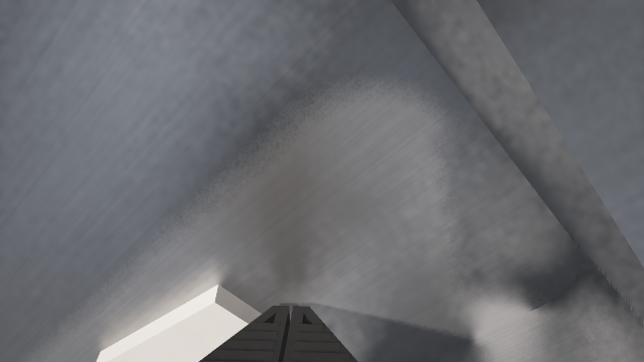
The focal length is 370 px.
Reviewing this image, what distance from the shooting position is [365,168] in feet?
0.278

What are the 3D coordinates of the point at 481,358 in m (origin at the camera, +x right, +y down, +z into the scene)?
(0.054, 0.060, 0.125)

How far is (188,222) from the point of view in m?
0.091

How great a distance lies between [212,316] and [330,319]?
0.037 m

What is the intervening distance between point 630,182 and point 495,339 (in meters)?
0.128

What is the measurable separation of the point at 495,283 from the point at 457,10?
0.113 m

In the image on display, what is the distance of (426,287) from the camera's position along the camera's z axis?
0.368ft

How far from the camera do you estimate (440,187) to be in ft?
0.293

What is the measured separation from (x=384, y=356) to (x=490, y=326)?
0.126 feet

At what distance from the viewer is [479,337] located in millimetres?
130

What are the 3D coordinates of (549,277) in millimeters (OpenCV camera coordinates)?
(69, 29, 113)

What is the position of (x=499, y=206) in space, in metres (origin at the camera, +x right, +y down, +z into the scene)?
(0.045, 0.007, 0.094)

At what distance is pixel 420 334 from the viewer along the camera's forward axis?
0.418 ft

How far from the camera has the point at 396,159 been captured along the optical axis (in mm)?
84

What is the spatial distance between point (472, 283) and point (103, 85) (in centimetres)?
10.8

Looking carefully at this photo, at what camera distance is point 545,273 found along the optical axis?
111mm

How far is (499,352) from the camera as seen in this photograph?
122 mm
